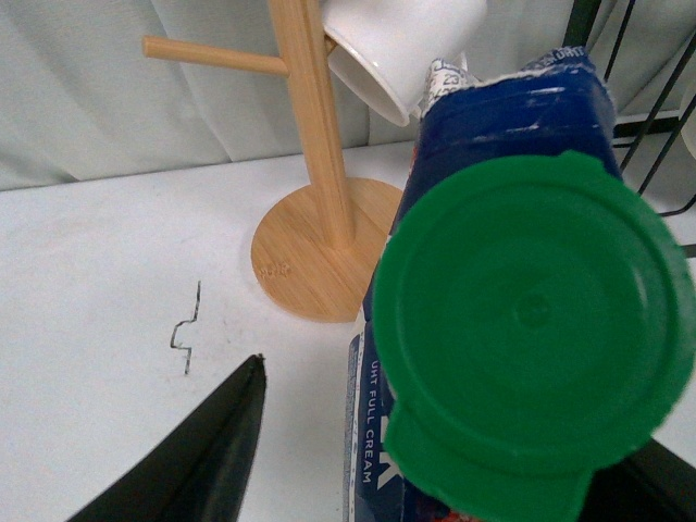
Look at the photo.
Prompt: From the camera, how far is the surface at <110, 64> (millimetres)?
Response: ~284 millimetres

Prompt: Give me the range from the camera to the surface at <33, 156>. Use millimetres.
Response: ~358 millimetres

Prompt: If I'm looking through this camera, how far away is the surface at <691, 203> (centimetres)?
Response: ~29.5 centimetres

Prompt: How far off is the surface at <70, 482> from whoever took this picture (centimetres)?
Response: ~23.5 centimetres

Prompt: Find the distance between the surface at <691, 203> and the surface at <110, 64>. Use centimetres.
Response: ~40.2 centimetres

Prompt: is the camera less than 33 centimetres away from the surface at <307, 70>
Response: yes

